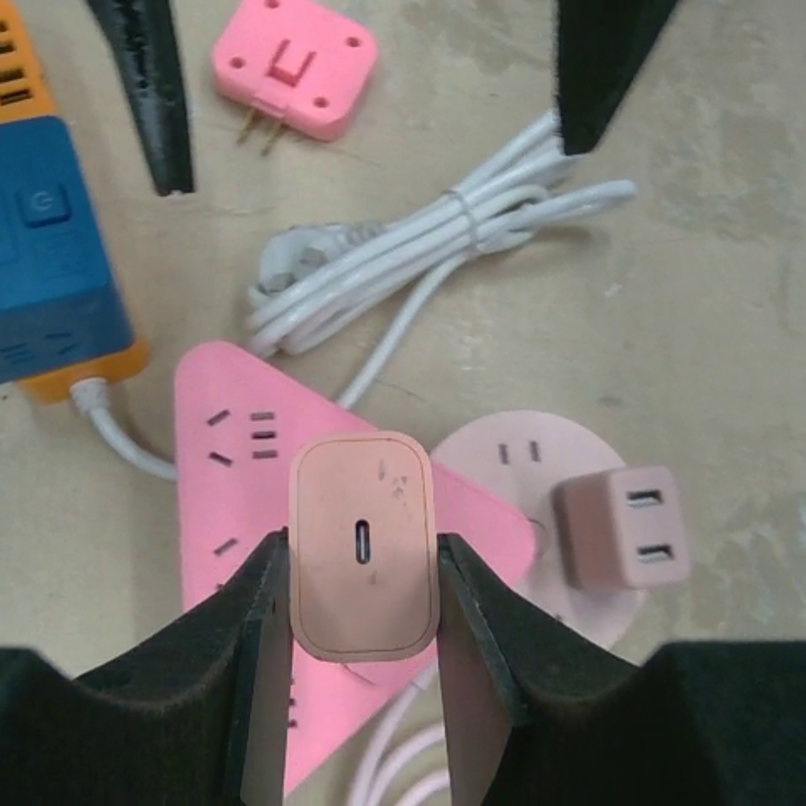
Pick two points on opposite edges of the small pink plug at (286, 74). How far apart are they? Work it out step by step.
Actual size ~ 6.5 cm
Edge pixels: (217, 43), (354, 105)
Size in the image = sqrt((354 - 217)**2 + (105 - 43)**2) = 150 px
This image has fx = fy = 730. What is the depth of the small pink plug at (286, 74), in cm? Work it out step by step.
Depth = focal length * actual size / size in the image = 730 * 6.5 / 150 = 31.6 cm
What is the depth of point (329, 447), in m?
0.140
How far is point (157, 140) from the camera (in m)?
0.127
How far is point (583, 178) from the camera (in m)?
0.349
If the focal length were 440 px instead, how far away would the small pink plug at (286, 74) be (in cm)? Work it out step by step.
Depth = focal length * actual size / size in the image = 440 * 6.5 / 150 = 19.1 cm
